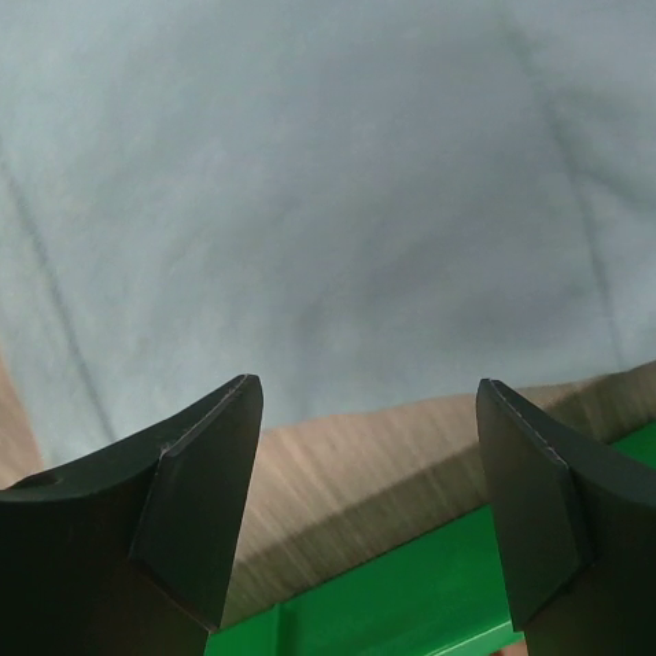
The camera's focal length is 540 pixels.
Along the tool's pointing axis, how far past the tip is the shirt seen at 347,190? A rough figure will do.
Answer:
Close to 0.06 meters.
